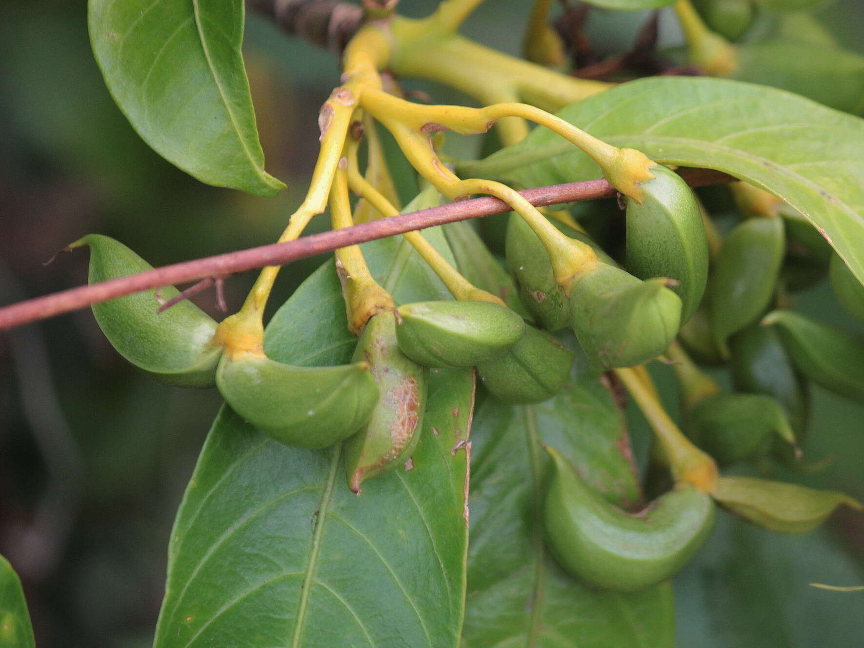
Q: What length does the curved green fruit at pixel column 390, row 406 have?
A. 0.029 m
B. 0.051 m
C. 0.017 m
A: A. 0.029 m
